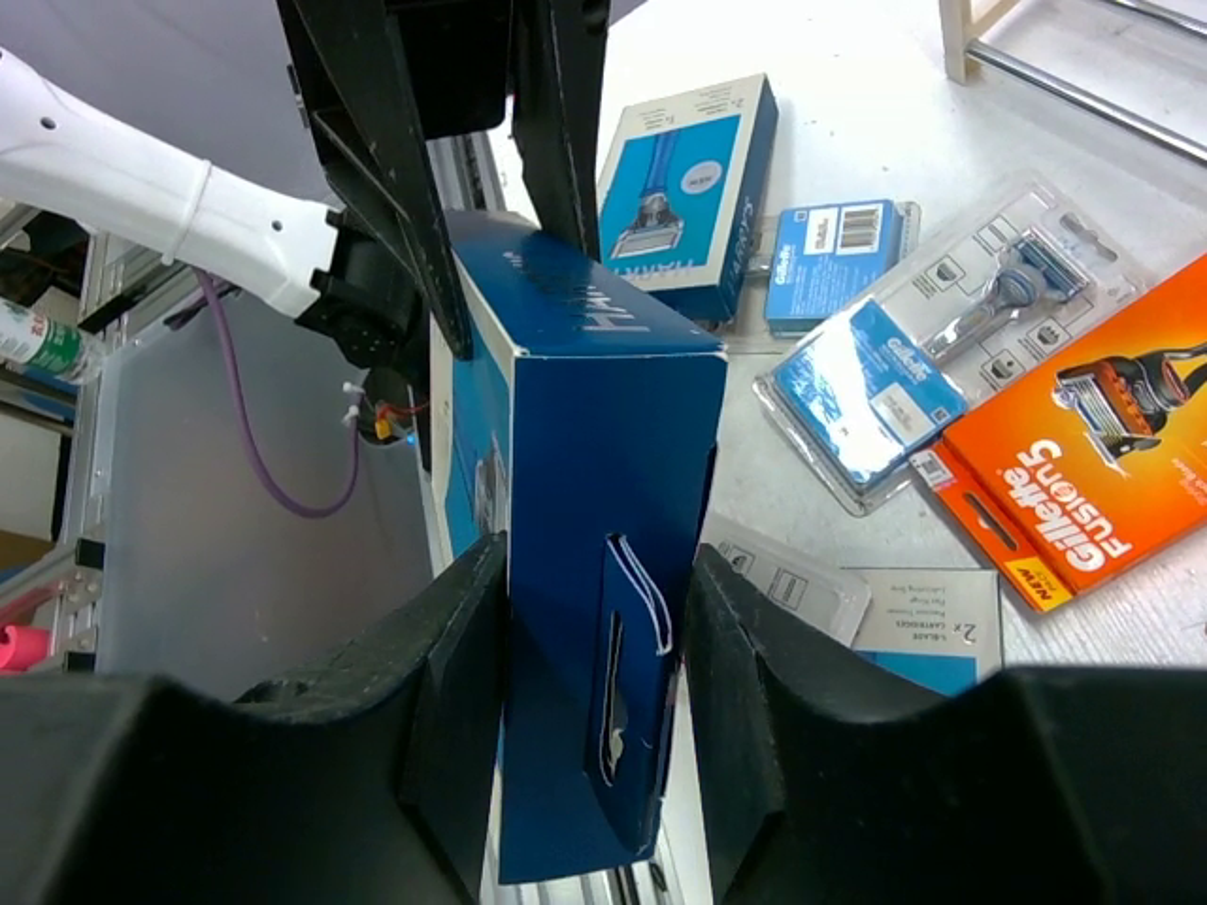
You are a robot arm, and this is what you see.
With x growing to the right, is centre_x minus the orange pack's x greater than zero?
(A) no (B) yes
A
Does a rightward nudge carry the orange pack away from the centre or toward the centre of the image?
(A) away from the centre (B) toward the centre
A
